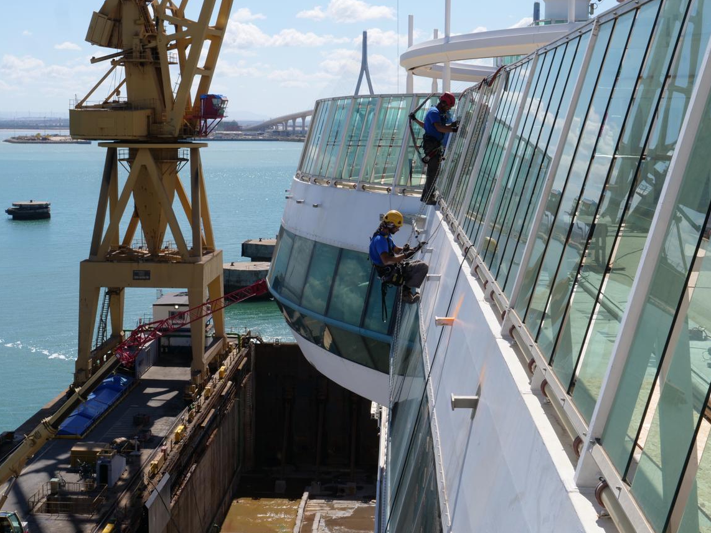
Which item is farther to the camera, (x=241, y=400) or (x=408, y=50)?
(x=241, y=400)

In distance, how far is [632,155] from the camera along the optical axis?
3742 millimetres

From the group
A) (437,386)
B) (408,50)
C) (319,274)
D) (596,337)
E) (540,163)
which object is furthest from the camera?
(408,50)

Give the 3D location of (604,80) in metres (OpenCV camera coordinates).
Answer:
(1.34, -1.00, 4.51)

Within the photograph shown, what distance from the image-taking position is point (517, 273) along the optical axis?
5418mm

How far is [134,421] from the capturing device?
32.0 m

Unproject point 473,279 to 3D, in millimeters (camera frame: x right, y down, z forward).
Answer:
(988, 112, 7036)

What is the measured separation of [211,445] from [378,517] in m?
22.7

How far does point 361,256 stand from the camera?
1616cm

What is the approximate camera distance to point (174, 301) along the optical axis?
47698 millimetres

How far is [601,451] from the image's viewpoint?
3027 millimetres

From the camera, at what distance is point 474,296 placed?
6380 millimetres

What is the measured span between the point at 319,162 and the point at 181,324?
66.7ft

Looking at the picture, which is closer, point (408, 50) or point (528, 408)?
point (528, 408)

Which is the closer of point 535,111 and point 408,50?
point 535,111

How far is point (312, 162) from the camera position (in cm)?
2108

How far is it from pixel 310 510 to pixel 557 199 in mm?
34258

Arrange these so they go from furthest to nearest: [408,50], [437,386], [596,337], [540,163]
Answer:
[408,50]
[437,386]
[540,163]
[596,337]

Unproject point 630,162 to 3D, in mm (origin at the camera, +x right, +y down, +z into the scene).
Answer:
(1225, -462, 3742)

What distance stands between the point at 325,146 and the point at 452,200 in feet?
30.6

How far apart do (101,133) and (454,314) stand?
2932cm

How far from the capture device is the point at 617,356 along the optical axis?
302 cm

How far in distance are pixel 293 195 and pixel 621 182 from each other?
57.8 ft
